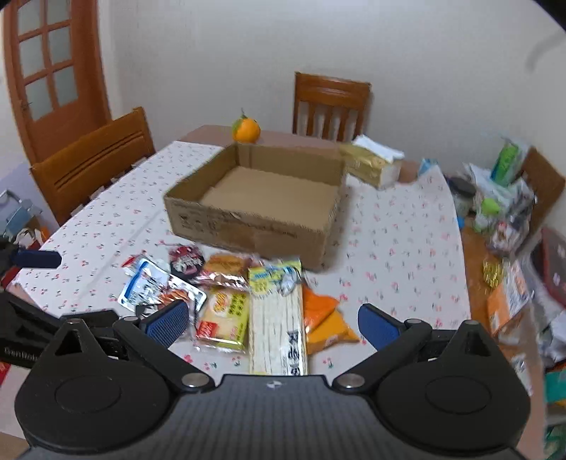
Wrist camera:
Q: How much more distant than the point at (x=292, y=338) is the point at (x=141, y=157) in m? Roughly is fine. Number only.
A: 0.4
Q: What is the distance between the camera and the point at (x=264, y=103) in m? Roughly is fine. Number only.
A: 1.3
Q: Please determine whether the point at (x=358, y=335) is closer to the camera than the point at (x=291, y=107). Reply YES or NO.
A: YES
